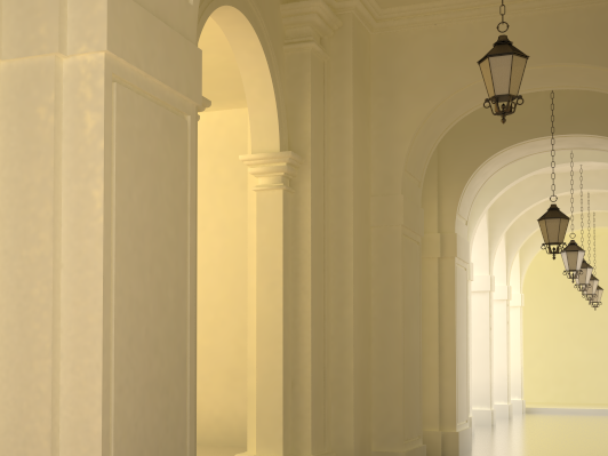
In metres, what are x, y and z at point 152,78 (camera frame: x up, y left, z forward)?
(1.01, 1.03, 6.82)

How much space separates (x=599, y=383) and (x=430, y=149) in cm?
2585

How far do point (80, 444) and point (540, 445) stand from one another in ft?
53.0

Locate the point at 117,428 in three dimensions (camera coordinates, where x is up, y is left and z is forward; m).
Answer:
(-1.25, 1.17, 6.11)

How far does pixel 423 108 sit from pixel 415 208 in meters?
1.53

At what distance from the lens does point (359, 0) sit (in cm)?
1372

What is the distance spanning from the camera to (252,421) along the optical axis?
12.7 metres

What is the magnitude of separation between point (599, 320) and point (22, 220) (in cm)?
3534

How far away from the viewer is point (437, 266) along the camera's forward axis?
18489 mm

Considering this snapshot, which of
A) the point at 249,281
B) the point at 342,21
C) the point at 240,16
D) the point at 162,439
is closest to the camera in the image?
the point at 162,439

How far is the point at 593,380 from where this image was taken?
3866 centimetres

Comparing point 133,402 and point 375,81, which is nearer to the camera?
point 133,402

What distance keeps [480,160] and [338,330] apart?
646 centimetres

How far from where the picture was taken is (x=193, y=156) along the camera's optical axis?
747cm

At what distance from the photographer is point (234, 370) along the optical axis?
64.0 feet

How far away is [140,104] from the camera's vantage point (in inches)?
262

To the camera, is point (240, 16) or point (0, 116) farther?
point (240, 16)

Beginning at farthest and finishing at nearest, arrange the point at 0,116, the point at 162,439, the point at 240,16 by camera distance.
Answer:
the point at 240,16
the point at 162,439
the point at 0,116

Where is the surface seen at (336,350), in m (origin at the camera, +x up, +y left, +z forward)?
(-1.62, -0.43, 13.29)

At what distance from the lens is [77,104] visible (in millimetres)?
6251

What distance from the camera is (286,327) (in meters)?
12.5

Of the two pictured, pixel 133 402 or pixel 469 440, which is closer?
pixel 133 402

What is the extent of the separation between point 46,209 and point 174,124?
1397mm
